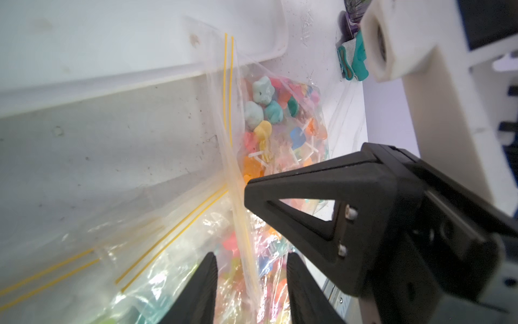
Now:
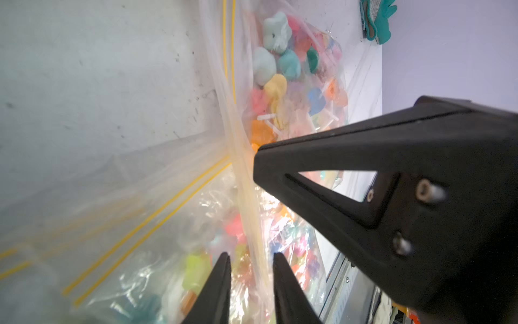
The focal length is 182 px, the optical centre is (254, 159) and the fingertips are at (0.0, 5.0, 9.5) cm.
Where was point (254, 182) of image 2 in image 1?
[244, 206]
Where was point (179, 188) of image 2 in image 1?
[189, 211]
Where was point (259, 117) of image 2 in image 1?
[249, 154]
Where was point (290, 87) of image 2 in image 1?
[274, 129]
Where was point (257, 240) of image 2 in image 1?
[248, 254]
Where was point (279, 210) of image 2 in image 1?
[267, 229]
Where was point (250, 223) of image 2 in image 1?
[242, 239]
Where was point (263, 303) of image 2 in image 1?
[255, 310]
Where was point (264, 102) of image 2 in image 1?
[254, 142]
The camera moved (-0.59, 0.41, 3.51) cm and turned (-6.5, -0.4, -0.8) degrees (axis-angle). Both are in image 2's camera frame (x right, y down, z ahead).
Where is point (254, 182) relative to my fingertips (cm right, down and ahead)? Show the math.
Match in image 1: (244, 206)
Lens distortion: small
Corrected for the turn = (244, 206) rotated by (6.5, 0.4, 0.8) degrees = (245, 184)
Disparity in x = 245 − 254 = -9 px, too small to triangulate
Estimated depth ≈ 9.3 cm
Right of the camera = (x − centre x) × depth ÷ focal length = (254 − 254) × 9.3 ÷ 182 = 0.0 cm
Down from the camera = (y − centre y) × depth ÷ focal length = (182 − 159) × 9.3 ÷ 182 = 1.2 cm
From the fingertips = (right, down, depth) − fingertips = (0.0, 1.2, 9.3) − (0.0, 5.0, 9.5) = (0.0, -3.8, -0.2) cm
If I closed now, would that point be between the fingertips? no
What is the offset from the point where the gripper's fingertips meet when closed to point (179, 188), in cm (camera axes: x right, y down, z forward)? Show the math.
Match in image 1: (189, 211)
Lens distortion: small
Corrected for the turn = (189, 211) rotated by (6.5, 0.4, 0.8) degrees = (191, 188)
Disparity in x = 191 − 179 = 12 px
Pixels from centre = 191 − 254 = -63 px
Depth = (focal length × move right − pixels from centre × move ahead) ÷ disparity = (182 × (-0.59) − (-63) × 3.51) ÷ 12 = (-107.38 − (-221.13)) ÷ 12 = 113.75 ÷ 12 = 9.5 cm
Right of the camera = (x − centre x) × depth ÷ focal length = (179 − 254) × 9.5 ÷ 182 = -3.9 cm
Down from the camera = (y − centre y) × depth ÷ focal length = (188 − 159) × 9.5 ÷ 182 = 1.5 cm
From the fingertips = (right, down, depth) − fingertips = (-3.9, 1.5, 9.5) − (0.0, 5.0, 9.5) = (-3.9, -3.5, 0.0) cm
If I closed now, would that point be between the fingertips? no
